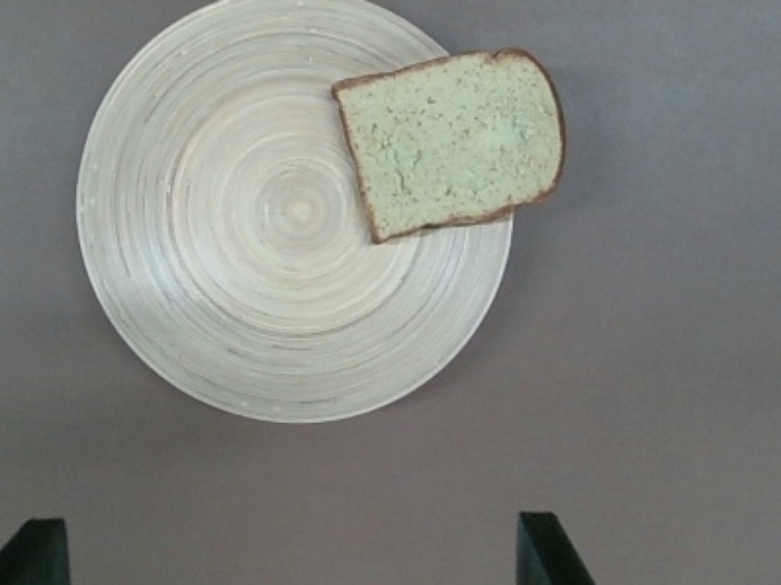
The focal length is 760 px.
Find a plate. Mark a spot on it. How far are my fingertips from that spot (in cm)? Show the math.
Where the fingertips would meet: at (297, 530), depth ≈ 16.4 cm
Plate: at (243, 237), depth ≈ 55.6 cm
Ahead = object depth − fingertip depth = 55.6 − 16.4 = 39.2 cm
Right of the fingertips ≈ -6.4 cm
Down from the fingertips ≈ -6.7 cm
Straight-line distance = √(ahead² + right² + down²) = √(39.2² + (-6.4)² + (-6.7)²) = 40.3 cm
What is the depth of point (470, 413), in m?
0.573
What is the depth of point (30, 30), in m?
0.557
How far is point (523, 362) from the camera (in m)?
0.567
